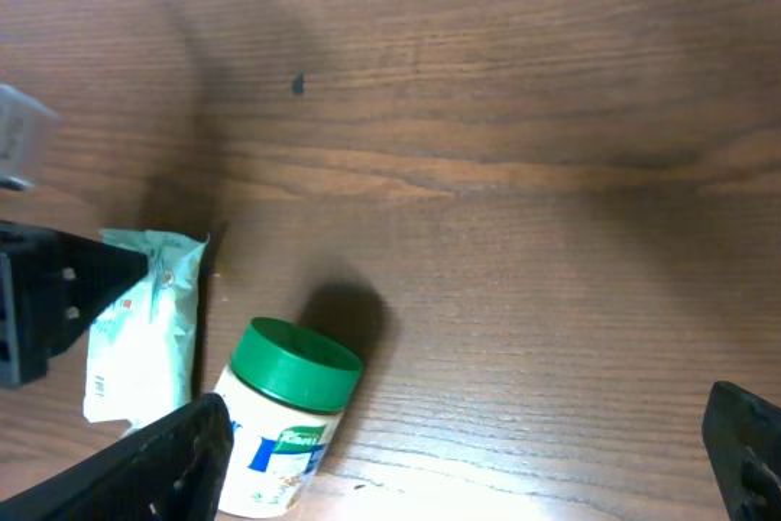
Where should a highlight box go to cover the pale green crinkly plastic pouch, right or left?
left
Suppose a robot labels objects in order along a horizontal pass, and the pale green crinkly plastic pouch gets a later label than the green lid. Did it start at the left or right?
right
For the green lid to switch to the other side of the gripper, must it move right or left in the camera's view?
right
